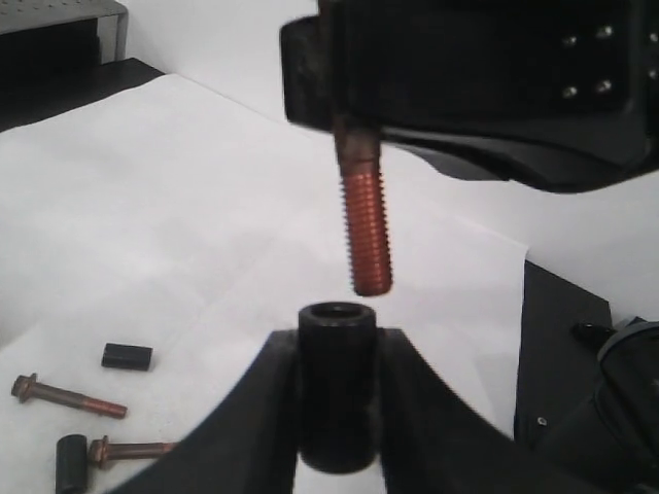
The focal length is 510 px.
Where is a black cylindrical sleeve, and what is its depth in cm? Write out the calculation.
Location: (337, 395)
Edge pixels: (338, 302), (338, 473)
Size in pixels = 473 - 302 = 171 px
Real size ≈ 3.6 cm
Distance = focal length * real size / size in pixels = 510 * 3.6 / 171 = 10.7 cm
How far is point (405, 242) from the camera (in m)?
0.624
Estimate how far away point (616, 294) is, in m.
0.690
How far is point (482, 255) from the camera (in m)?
0.656
